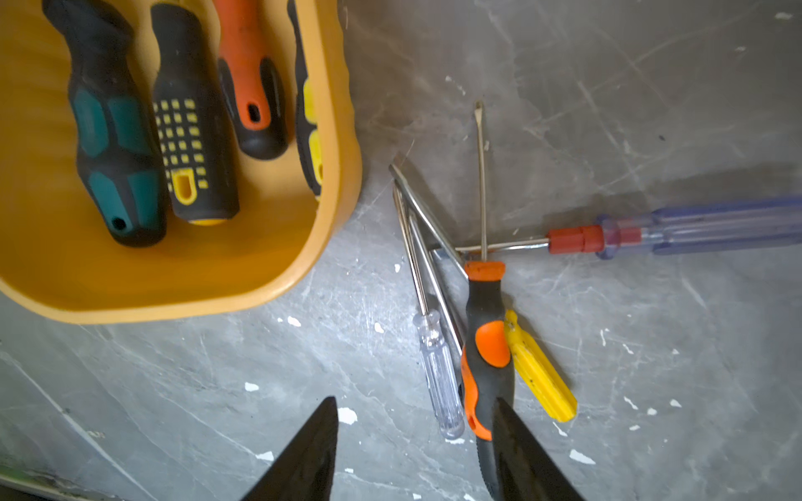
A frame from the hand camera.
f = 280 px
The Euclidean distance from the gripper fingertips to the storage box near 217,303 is 0.077 metres.
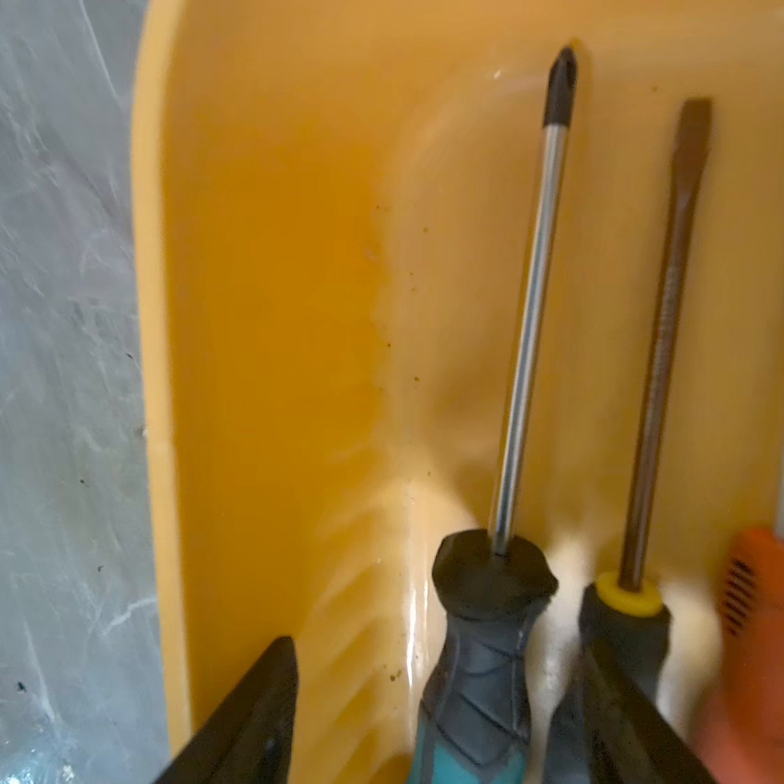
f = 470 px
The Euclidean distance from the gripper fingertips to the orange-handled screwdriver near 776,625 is 0.075 metres.
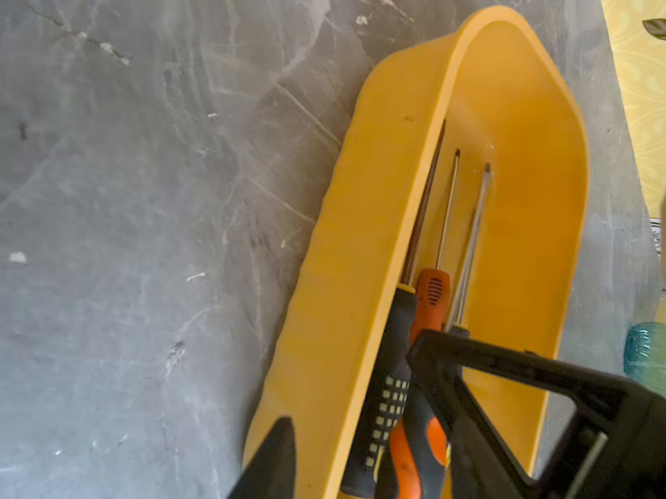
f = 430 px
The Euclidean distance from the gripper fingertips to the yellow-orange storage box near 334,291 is 0.076 metres.
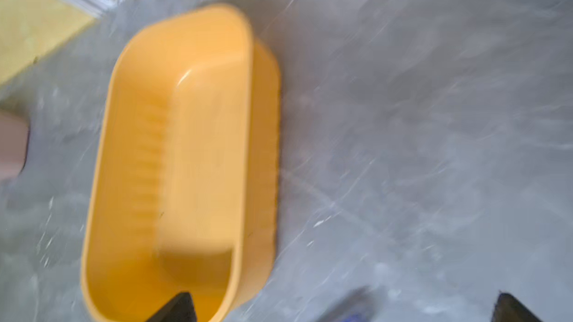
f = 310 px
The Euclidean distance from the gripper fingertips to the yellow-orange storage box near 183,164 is 0.287 metres.
